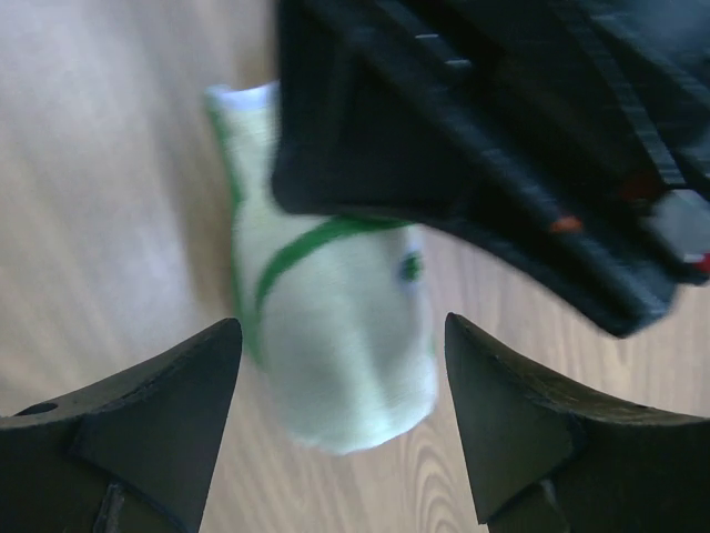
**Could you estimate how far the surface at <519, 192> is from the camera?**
I'd say 76 mm.

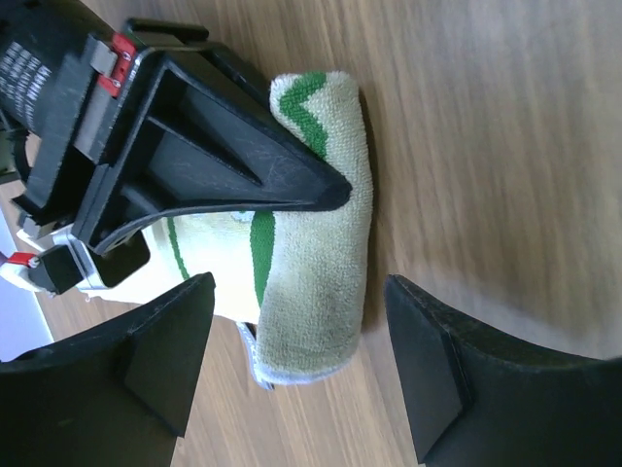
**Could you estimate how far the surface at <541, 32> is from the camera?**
I'd say 111 mm.

